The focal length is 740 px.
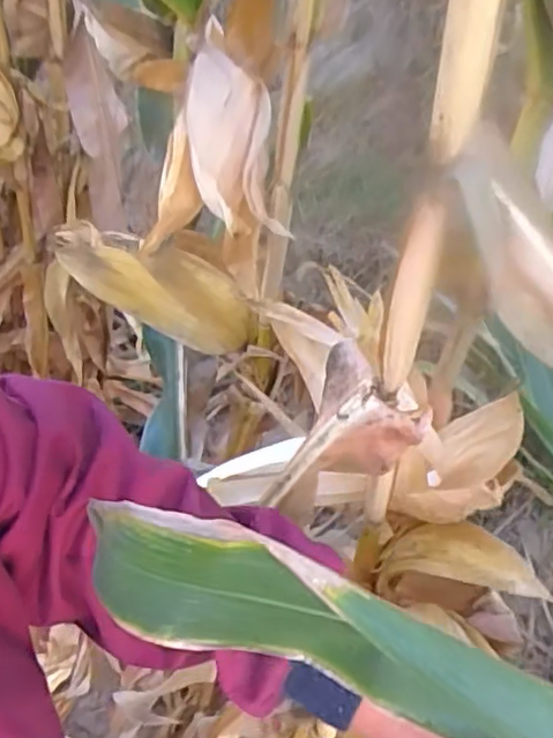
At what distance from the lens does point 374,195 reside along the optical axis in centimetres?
205.1

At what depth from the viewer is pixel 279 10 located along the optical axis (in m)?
0.505

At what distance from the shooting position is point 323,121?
7.618 feet

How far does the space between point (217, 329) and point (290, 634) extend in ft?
1.495

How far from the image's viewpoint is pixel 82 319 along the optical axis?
3.955 ft

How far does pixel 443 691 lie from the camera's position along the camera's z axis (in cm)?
21.2

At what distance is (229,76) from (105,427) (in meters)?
0.311

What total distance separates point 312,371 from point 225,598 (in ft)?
1.100

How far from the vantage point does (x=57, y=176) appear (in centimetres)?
100.2

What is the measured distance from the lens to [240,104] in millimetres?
563

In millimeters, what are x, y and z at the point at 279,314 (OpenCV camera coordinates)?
(2, -39, 548)

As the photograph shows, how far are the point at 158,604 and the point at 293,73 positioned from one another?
39.4cm

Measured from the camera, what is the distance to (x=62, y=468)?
0.370m

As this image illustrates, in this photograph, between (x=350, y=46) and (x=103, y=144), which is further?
(x=350, y=46)

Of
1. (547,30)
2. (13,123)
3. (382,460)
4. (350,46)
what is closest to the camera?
(547,30)

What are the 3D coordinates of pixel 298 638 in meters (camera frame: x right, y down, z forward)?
(0.007, 0.093, 0.250)

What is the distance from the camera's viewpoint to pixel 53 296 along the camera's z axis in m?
1.028

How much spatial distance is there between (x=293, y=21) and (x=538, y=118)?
0.189 m

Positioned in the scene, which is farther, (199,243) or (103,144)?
(103,144)

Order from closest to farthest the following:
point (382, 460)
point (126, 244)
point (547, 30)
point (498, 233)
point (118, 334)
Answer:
point (498, 233)
point (547, 30)
point (382, 460)
point (126, 244)
point (118, 334)

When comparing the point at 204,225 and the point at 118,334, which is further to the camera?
the point at 118,334

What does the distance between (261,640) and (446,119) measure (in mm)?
202

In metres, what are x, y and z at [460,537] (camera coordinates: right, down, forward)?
(0.114, 0.105, 0.464)
